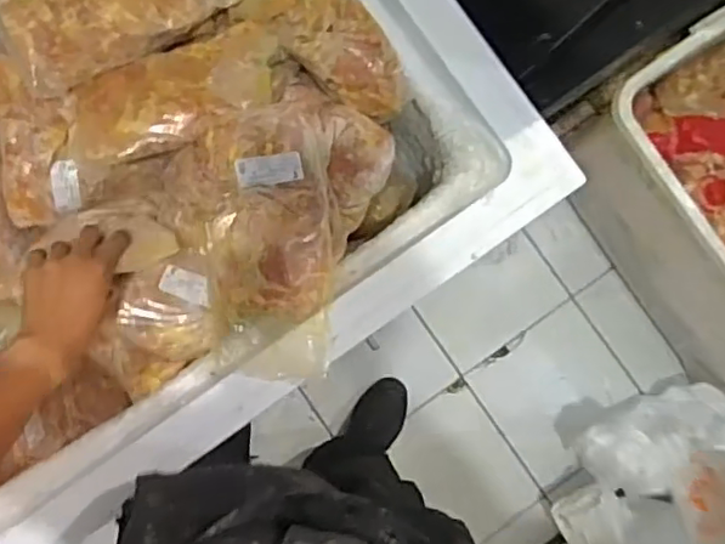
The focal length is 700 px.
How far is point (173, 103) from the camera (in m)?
0.792
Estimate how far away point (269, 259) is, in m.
0.725
